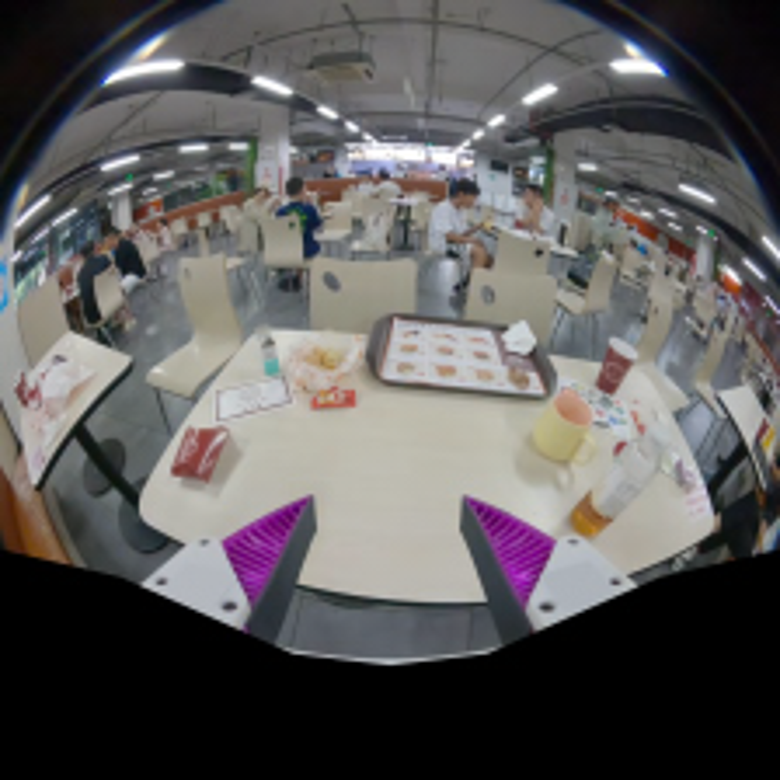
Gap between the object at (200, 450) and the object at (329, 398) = 0.166 m
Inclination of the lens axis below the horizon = 41 degrees
